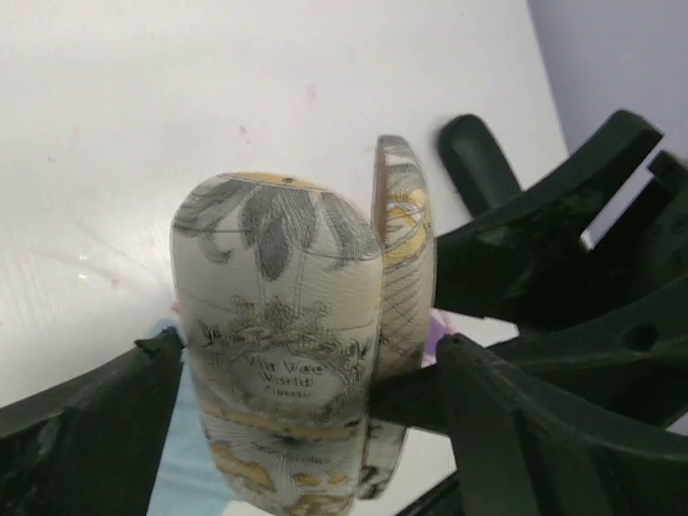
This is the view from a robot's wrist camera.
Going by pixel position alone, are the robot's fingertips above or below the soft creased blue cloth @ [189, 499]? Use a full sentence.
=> In the image, the robot's fingertips are above the soft creased blue cloth @ [189, 499].
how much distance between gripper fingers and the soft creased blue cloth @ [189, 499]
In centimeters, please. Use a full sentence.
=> Measured at the fingertips, my distance to the soft creased blue cloth @ [189, 499] is 25.0 centimeters.
